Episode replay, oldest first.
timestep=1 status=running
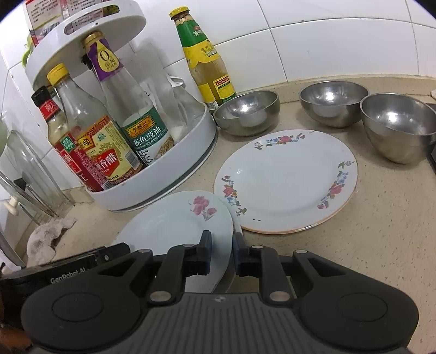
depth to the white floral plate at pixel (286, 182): 238 mm.
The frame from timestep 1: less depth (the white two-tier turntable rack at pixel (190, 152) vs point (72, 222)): The white two-tier turntable rack at pixel (190, 152).
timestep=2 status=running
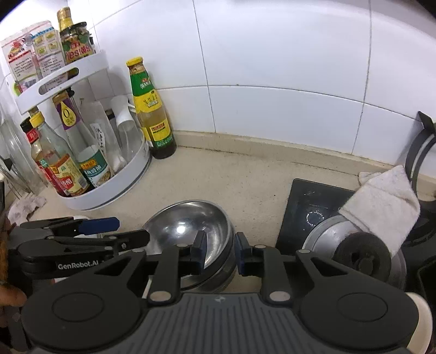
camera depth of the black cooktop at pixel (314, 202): 369 mm.
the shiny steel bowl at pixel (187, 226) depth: 240 mm.
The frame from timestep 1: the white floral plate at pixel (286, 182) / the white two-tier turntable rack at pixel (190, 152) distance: 154 mm.
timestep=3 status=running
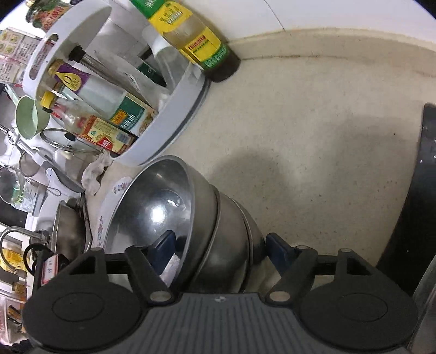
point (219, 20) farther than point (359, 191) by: 133 mm.
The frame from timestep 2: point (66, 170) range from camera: 350 mm.
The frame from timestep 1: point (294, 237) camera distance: 193 mm.
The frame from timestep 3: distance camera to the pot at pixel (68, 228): 536 mm.
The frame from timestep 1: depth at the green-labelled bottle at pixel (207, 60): 329 mm.
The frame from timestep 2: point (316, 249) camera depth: 295 mm.
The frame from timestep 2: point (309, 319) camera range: 46 mm.
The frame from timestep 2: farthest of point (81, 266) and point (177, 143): Point (177, 143).
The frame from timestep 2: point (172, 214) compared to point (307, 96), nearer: Point (172, 214).
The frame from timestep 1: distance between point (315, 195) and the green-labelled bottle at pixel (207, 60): 304 mm.
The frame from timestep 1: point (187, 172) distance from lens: 326 mm.
